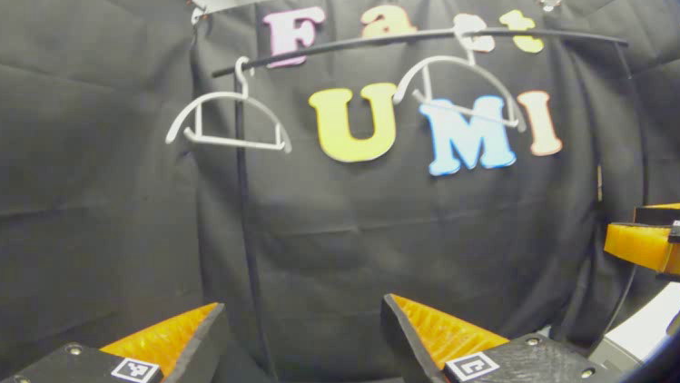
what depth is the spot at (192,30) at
about 1.105 m
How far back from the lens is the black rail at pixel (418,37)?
about 0.469 m
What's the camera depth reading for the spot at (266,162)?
about 1.027 m
